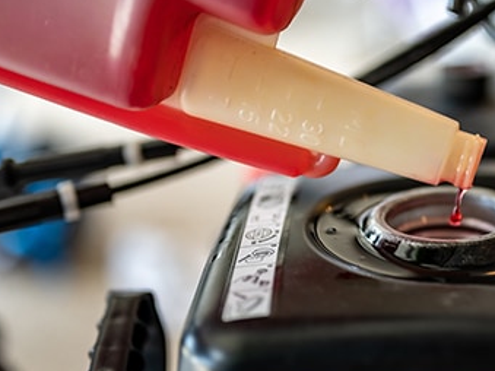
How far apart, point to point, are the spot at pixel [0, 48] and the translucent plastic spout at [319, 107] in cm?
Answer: 10.1 cm
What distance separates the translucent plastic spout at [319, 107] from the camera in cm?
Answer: 53.4 cm
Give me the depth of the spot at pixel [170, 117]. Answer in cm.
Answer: 54.1 cm
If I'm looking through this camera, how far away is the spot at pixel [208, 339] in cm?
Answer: 51.5 cm
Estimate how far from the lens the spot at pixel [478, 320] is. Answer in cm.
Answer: 51.1 cm
